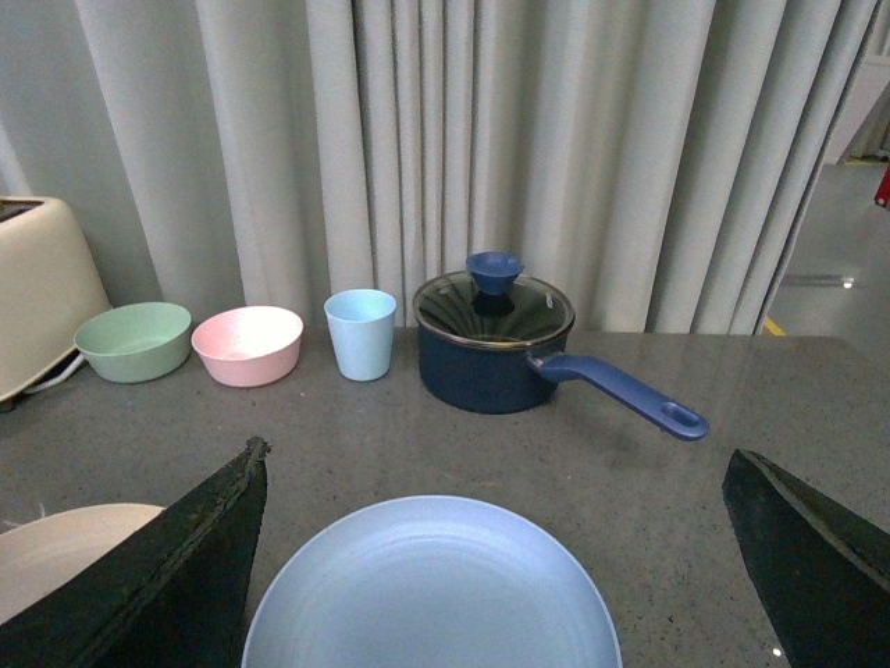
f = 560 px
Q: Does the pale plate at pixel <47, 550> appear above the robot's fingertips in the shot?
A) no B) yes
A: A) no
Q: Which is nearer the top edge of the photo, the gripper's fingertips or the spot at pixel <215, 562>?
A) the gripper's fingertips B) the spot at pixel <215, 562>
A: A) the gripper's fingertips
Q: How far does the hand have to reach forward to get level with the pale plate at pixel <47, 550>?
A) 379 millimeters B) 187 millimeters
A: B) 187 millimeters
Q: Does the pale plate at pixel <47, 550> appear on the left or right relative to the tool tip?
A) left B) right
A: A) left
